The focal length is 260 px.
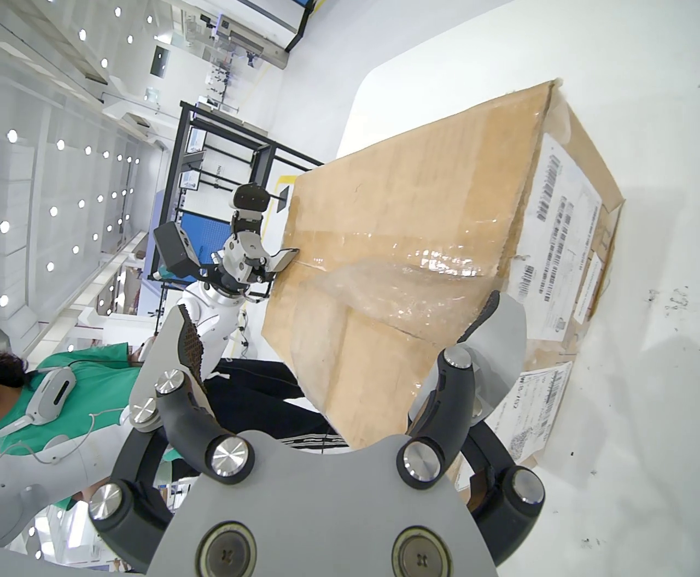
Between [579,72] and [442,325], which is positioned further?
[579,72]

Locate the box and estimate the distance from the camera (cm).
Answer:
(404,230), 18.6 cm

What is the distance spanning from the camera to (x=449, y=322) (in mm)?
147

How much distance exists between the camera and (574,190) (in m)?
0.15

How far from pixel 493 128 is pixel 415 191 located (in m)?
0.06

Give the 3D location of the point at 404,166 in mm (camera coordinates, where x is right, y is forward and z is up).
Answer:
(52, 194, 80)

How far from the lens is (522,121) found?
12.2 centimetres

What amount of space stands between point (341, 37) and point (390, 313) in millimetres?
3323

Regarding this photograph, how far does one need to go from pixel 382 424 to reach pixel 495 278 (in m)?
0.12

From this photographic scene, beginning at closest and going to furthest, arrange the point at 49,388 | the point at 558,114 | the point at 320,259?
1. the point at 558,114
2. the point at 320,259
3. the point at 49,388

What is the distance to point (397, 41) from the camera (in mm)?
1746

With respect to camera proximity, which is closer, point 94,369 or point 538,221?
point 538,221

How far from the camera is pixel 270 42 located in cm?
374.2

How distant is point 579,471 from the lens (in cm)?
18.6

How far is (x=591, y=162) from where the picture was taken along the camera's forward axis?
0.15 metres

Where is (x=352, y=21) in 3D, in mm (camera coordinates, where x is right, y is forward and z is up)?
(182, 2373, 2391)

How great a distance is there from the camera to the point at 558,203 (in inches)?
5.51

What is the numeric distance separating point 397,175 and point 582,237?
136mm
